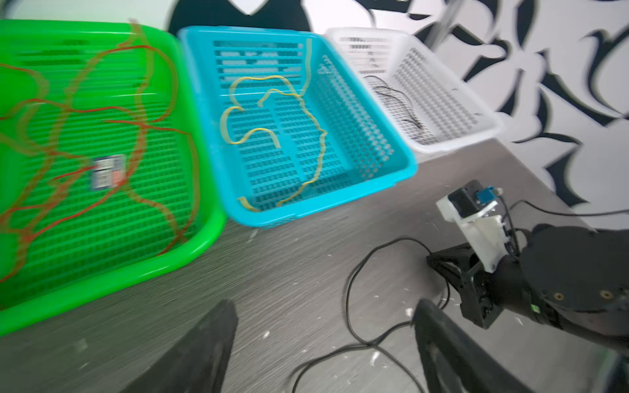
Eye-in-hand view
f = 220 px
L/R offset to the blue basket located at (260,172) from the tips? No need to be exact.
10 centimetres to the left

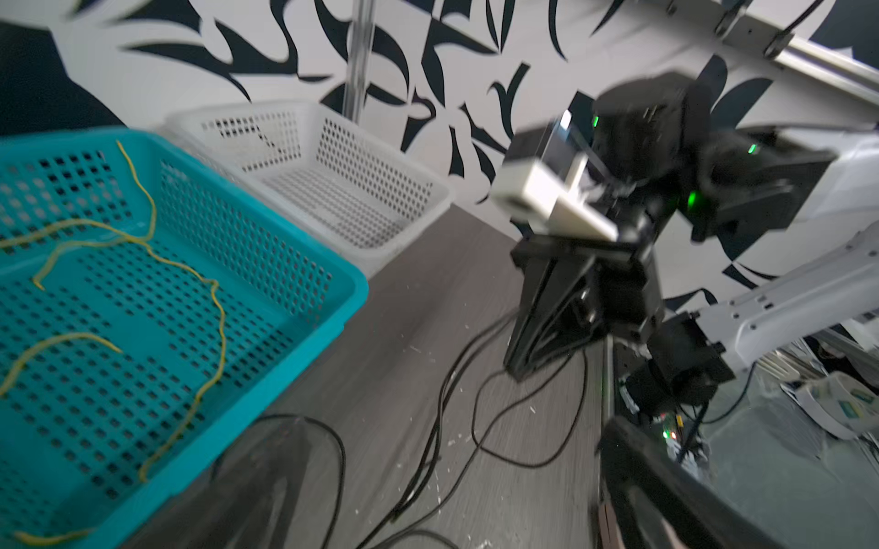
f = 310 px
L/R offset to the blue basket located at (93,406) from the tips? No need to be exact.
29 centimetres to the left

